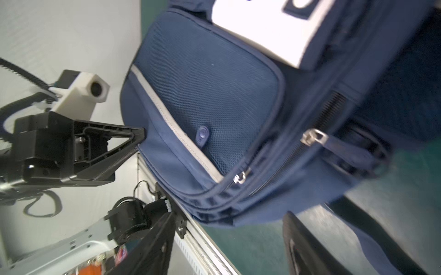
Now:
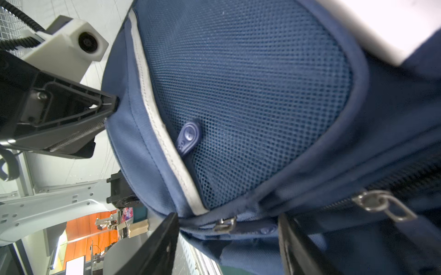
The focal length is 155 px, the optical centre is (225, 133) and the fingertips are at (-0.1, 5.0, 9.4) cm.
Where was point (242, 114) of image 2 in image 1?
[233, 113]
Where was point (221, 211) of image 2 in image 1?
[233, 171]
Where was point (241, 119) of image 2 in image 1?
[233, 116]
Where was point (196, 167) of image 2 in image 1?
[211, 153]
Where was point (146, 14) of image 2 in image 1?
[149, 68]
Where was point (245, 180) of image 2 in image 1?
[242, 150]
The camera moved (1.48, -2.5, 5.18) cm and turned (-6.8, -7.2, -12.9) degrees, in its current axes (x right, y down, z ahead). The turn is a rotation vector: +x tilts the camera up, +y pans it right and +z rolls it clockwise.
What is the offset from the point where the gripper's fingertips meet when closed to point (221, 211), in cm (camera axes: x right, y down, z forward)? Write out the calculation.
In image 1: (233, 171)
Lens distortion: small
Without the rotation = (233, 171) rotated by (6.8, 7.2, 12.9) degrees = (246, 155)
Disparity in y = 155 - 211 = -56 px
Pixels from centre = 155 - 133 = 22 px
Depth = (focal length * move down - pixels from centre * move ahead) / disparity = (155 * (-2.5) - 22 * 5.18) / (-56) = (-387.5 - 113.96) / (-56) = -501.46 / (-56) = 9.0 cm
Right of the camera: about -0.3 cm
Down from the camera: about 4.3 cm
From the fingertips = (right, down, depth) - fingertips = (-0.3, 4.3, 9.0) - (-0.1, 5.0, 9.4) = (-0.2, -0.7, -0.4) cm
Would the fingertips close on that exact spot? yes
